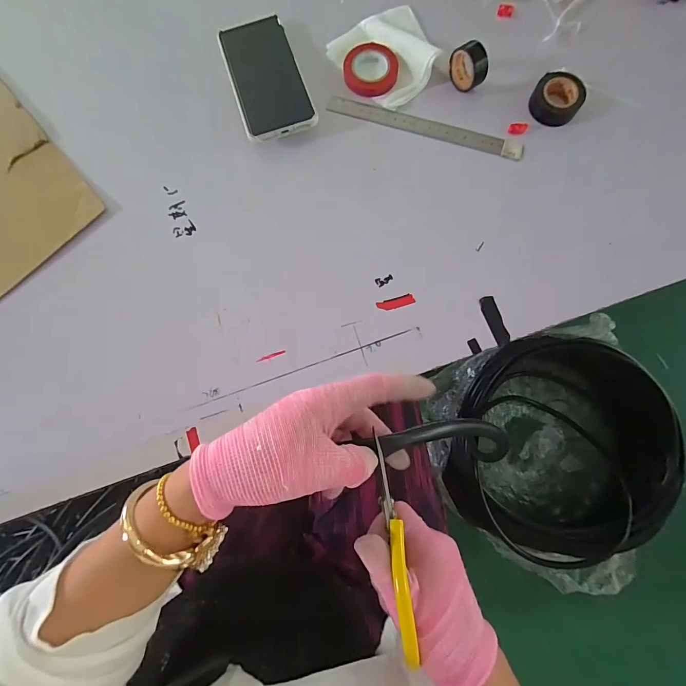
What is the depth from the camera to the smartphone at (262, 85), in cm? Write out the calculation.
Edges: (250, 22), (285, 135)
Actual size across the view ≈ 13.1 cm
Size in pixels = √((285 - 250)² + (135 - 22)²) = 118 px
Focal length ≈ 350 px
Depth = focal length × actual size / size in pixels = 350 × 13.1 / 118 = 38.9 cm
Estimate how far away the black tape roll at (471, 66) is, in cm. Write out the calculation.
Edges: (467, 41), (467, 92)
Actual size across the view ≈ 5.5 cm
Size in pixels = 92 - 41 = 51 px
Depth = focal length × actual size / size in pixels = 350 × 5.5 / 51 = 37.7 cm
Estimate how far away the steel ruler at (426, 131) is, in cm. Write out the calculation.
Edges: (329, 101), (523, 152)
Actual size across the view ≈ 22.3 cm
Size in pixels = √((523 - 329)² + (152 - 101)²) = 201 px
Depth = focal length × actual size / size in pixels = 350 × 22.3 / 201 = 38.8 cm
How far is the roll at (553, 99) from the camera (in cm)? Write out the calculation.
Edges: (528, 99), (585, 99)
Actual size across the view ≈ 6.2 cm
Size in pixels = 585 - 528 = 57 px
Depth = focal length × actual size / size in pixels = 350 × 6.2 / 57 = 38.1 cm
